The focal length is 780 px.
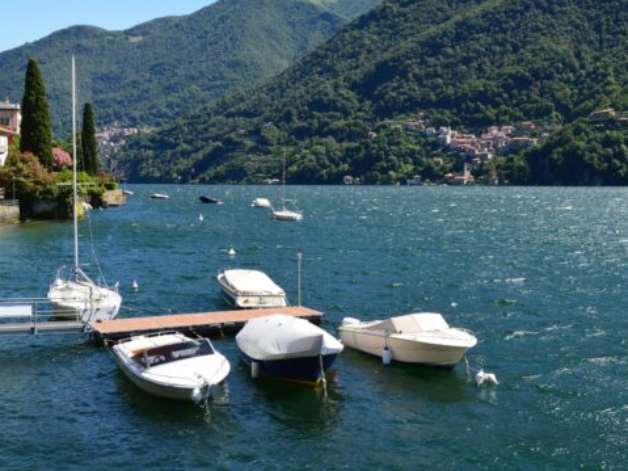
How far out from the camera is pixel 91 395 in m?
27.0

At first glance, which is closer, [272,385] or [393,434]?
[393,434]

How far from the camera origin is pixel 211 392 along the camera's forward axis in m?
26.8

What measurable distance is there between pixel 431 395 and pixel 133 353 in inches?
416

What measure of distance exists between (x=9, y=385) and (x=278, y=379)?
9373 mm

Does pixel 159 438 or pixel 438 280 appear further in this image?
pixel 438 280

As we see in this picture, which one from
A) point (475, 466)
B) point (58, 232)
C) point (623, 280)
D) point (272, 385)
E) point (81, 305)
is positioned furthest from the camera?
point (58, 232)

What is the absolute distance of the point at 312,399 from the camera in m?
26.5

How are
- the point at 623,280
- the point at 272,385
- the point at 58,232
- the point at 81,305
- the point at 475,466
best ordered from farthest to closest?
the point at 58,232 > the point at 623,280 > the point at 81,305 > the point at 272,385 > the point at 475,466

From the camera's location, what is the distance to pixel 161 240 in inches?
3171

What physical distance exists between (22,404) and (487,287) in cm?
3043

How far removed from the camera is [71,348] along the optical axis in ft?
110

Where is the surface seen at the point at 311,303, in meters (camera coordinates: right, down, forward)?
(-0.13, 3.86, 44.19)

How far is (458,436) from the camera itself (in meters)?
22.7

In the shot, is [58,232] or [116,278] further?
[58,232]

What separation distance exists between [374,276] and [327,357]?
89.4 feet

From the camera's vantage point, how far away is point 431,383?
28.2 m

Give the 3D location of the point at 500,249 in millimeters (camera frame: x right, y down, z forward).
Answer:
(16842, 1313, 69512)

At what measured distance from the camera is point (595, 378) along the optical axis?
2804 cm

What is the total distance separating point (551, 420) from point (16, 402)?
56.5 feet

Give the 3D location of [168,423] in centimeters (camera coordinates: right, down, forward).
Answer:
(-443, 573, 2421)

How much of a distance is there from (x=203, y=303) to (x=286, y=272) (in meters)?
14.4

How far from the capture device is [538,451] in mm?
21251
